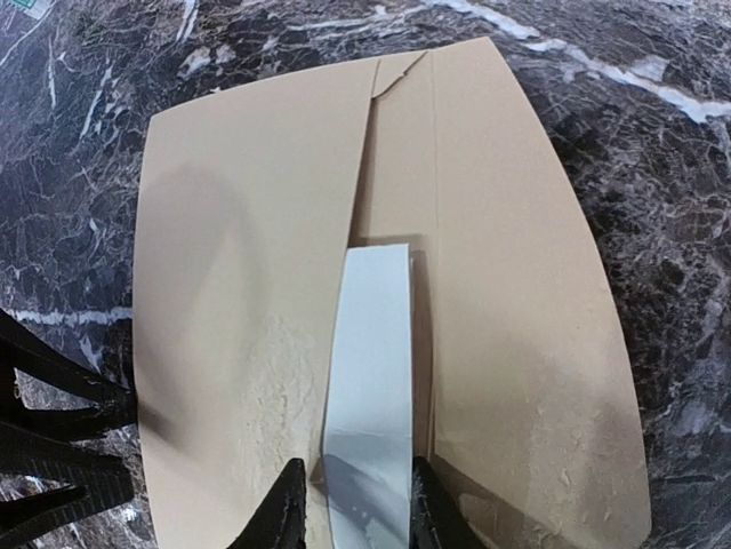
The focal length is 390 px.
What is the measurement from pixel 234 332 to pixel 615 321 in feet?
0.340

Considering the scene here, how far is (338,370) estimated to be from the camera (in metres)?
0.098

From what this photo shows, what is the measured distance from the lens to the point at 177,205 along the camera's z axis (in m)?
0.125

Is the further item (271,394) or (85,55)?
(85,55)

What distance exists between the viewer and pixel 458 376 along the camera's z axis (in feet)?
0.297

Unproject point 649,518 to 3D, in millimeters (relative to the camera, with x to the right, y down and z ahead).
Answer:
(81, 67, 72)

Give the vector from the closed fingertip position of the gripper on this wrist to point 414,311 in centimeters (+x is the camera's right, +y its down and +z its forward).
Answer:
(1.4, -4.3, 0.1)

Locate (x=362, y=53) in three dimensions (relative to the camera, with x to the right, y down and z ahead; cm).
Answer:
(0.2, -6.7, 10.6)

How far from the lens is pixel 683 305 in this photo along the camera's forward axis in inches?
2.94

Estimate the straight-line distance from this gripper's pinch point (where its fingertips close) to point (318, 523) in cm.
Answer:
2.2

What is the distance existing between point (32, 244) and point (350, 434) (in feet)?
0.660

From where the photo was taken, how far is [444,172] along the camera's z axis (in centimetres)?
9.5

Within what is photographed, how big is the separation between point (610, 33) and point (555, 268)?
0.238 feet

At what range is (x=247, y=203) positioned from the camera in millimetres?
114

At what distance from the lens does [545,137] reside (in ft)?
0.285

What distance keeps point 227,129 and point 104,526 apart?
198 millimetres

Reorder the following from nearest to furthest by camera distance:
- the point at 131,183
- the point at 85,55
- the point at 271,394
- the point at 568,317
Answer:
the point at 568,317 < the point at 271,394 < the point at 131,183 < the point at 85,55

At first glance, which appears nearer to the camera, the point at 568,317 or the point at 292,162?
the point at 568,317

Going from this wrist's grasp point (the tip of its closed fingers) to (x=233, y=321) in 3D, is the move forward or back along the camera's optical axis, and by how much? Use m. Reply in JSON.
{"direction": "forward", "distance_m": 0.019}

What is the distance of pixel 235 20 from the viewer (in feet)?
0.405

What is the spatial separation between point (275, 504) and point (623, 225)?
102mm

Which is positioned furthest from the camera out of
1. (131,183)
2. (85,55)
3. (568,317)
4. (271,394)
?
(85,55)

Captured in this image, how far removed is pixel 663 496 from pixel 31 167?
1.060 ft

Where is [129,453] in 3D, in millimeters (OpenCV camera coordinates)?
(-94, 74, 134)

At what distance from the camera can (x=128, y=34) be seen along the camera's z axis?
14.8 centimetres

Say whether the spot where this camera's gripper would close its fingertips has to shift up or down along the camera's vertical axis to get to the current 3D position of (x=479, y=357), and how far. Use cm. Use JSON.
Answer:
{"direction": "up", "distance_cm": 3.2}
